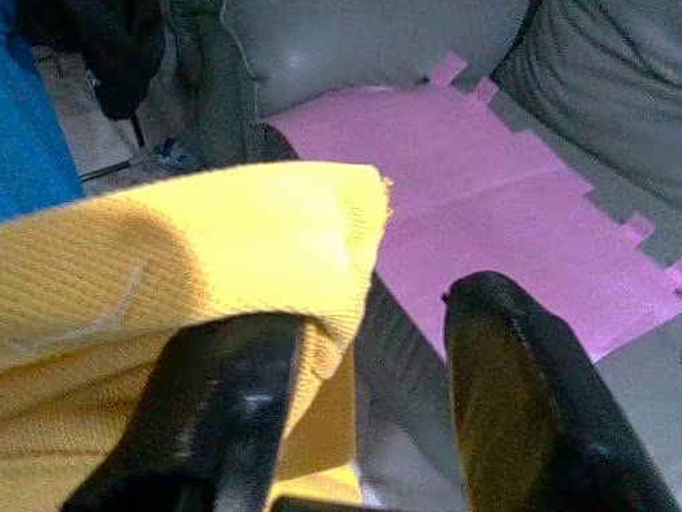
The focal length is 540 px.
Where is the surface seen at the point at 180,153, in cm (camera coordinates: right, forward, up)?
(-38.8, 130.8, 24.7)

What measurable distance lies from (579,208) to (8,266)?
80.7 centimetres

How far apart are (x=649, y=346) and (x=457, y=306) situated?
63.7 cm

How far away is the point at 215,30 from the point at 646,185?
0.732m

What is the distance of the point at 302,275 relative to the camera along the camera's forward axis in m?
0.078

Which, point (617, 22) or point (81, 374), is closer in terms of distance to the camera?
point (81, 374)

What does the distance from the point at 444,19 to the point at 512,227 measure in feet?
1.344

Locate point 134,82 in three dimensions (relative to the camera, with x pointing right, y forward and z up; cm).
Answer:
(-29.8, 78.2, 25.0)

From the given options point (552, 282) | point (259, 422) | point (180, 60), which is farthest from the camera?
point (180, 60)

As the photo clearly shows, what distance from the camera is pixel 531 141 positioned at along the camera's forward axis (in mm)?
854

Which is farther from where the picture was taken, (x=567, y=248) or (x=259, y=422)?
(x=567, y=248)

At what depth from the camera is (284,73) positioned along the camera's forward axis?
79.0 cm

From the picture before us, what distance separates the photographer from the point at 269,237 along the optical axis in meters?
0.076

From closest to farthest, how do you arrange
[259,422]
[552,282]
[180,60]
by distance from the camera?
1. [259,422]
2. [552,282]
3. [180,60]

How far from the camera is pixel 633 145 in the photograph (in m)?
0.852

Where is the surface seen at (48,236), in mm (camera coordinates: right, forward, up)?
(-35, 64, 2)

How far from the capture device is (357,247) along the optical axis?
3.59 inches

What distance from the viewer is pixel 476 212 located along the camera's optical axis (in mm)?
730

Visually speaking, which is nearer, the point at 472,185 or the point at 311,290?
the point at 311,290

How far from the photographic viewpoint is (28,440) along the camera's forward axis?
8.6 centimetres

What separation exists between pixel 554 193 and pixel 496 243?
0.508 ft

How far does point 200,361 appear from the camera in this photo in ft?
0.210

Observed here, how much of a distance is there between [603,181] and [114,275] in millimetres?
887
